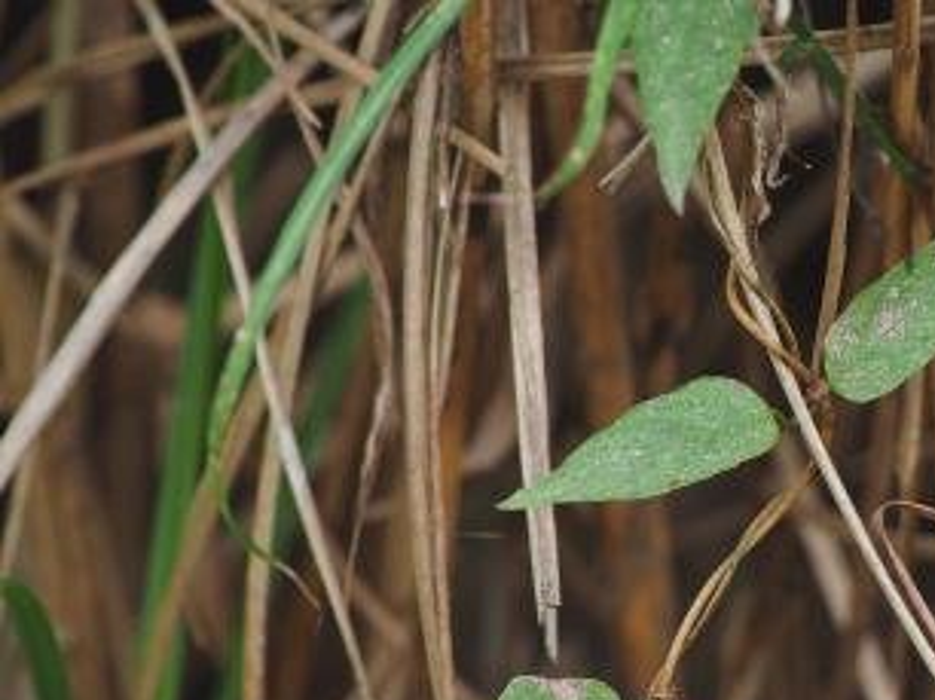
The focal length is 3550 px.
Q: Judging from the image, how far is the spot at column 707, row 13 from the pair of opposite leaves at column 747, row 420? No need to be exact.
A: Around 7 centimetres, point to point.
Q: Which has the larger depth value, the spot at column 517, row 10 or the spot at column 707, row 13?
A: The more distant is the spot at column 517, row 10.
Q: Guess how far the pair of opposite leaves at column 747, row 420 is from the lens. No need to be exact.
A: Roughly 55 centimetres.
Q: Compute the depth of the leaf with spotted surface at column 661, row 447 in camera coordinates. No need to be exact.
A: Roughly 55 centimetres from the viewpoint.
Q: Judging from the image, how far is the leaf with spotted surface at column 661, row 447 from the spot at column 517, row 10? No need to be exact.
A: About 15 centimetres, straight-line.
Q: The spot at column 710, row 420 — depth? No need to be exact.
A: It's 55 centimetres away.
